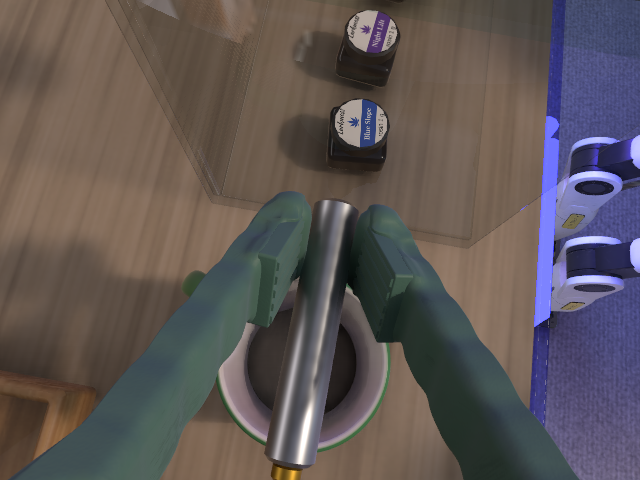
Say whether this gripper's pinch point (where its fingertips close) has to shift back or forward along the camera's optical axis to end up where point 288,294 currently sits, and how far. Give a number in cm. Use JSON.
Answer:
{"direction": "forward", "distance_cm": 8.7}

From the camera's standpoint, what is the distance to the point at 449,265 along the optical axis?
0.33 metres

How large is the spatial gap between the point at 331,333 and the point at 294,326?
0.01 m

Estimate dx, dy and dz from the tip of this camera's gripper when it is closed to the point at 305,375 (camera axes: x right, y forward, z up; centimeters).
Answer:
(-0.8, -1.9, -4.4)

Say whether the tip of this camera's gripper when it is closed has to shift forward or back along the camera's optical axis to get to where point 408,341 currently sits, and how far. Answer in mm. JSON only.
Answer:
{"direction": "back", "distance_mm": 40}

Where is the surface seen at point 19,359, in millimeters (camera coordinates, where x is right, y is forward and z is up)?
(-188, 305, -75)

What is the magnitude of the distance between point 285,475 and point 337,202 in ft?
0.30

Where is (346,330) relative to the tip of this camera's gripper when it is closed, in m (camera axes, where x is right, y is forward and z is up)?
(0.013, 0.134, -0.058)

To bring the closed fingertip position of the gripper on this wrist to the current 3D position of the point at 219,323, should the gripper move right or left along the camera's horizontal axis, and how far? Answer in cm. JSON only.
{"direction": "left", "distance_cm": 2.7}

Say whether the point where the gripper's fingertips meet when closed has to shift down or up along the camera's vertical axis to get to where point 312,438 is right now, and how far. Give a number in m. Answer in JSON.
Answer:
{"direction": "down", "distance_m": 0.064}

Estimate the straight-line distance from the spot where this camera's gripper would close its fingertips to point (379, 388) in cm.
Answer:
8.1

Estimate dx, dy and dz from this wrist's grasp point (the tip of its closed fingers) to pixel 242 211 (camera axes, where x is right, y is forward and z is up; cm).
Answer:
(-5.7, 15.9, 1.9)

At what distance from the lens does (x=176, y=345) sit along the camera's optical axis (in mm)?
102

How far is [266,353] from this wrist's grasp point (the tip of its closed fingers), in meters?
0.15

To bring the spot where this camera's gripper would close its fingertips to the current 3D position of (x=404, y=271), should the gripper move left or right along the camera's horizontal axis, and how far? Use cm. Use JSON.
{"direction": "right", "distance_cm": 2.1}

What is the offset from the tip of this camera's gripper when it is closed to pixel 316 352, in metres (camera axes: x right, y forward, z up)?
(-0.005, -0.017, -0.037)

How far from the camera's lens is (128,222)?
33.1 cm

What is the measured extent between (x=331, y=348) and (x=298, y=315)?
0.02m

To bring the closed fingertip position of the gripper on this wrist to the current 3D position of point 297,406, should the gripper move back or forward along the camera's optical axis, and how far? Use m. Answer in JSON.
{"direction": "back", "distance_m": 0.021}

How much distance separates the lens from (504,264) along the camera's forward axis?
334 millimetres
